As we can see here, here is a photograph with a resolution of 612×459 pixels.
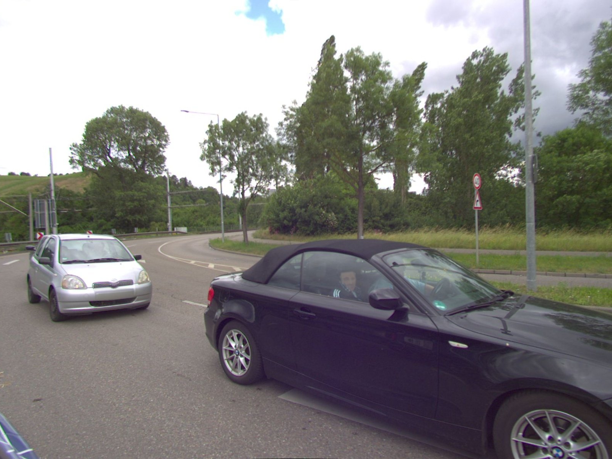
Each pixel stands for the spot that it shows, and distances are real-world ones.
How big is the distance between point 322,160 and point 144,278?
13.1 meters

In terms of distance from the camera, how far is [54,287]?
21.2ft

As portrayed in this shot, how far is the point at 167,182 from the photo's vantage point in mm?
65300

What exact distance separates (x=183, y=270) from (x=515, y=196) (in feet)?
144

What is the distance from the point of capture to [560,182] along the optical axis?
34.1 meters

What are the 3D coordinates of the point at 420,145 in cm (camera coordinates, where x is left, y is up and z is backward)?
(-539, 386, -1810)

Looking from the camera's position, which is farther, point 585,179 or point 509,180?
point 509,180

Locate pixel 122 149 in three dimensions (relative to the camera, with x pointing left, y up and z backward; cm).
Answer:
(3399, 1435, -6978)

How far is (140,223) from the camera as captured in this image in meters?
72.9

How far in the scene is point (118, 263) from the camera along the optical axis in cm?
746

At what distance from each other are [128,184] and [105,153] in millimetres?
6993

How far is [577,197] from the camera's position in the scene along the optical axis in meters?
32.8

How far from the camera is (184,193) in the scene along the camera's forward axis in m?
63.3

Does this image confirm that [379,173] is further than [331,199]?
No

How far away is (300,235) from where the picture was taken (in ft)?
114

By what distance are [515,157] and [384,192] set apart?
44.8 ft

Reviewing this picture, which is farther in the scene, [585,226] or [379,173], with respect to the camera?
[585,226]

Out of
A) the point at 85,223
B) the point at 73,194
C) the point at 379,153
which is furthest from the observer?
the point at 85,223

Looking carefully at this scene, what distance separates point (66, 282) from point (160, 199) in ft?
246

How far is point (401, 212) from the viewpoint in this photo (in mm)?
33929

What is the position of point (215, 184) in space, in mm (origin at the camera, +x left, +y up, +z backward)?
(6712, 3215, -28219)

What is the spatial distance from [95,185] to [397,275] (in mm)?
75573

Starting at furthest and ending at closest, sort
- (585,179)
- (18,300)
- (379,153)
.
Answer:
(585,179), (379,153), (18,300)
